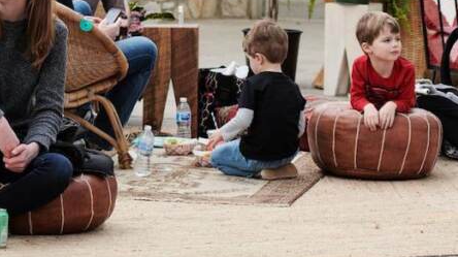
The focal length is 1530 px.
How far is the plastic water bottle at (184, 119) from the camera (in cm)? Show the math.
Endpoints: (183, 97), (183, 135)
Physical size ≈ 20.2 cm
Size in pixels = 135 - 97 = 38 px
Distance from the camera = focal length * physical size / size in pixels = 1530 * 20.2 / 38 = 813.3 cm
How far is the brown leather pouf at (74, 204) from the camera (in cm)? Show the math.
Endpoints: (12, 219), (113, 211)
Physical size ≈ 36.3 cm
Size in pixels = sqrt((113 - 12)^2 + (219 - 211)^2) = 101 px
Distance from the camera = focal length * physical size / size in pixels = 1530 * 36.3 / 101 = 549.9 cm
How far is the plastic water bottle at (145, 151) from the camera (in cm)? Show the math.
Endpoints: (145, 126), (143, 176)
Physical size ≈ 23.7 cm
Size in pixels = sqrt((145 - 143)^2 + (176 - 126)^2) = 50 px
Distance from the camera = focal length * physical size / size in pixels = 1530 * 23.7 / 50 = 725.2 cm
